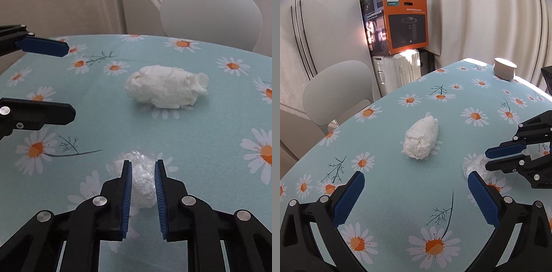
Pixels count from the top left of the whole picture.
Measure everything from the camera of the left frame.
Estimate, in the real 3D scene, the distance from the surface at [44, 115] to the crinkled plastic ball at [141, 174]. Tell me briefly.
My estimate is 82 millimetres.
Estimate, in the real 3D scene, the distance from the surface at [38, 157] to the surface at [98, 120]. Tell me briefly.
My estimate is 79 millimetres.
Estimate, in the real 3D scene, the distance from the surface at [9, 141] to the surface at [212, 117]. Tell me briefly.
My estimate is 250 millimetres.
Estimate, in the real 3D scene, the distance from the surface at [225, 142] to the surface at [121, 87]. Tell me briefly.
My estimate is 144 millimetres.
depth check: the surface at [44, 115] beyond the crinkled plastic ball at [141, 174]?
No.
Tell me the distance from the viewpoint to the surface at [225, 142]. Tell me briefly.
It's about 162 millimetres away.
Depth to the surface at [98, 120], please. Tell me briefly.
201 millimetres from the camera.
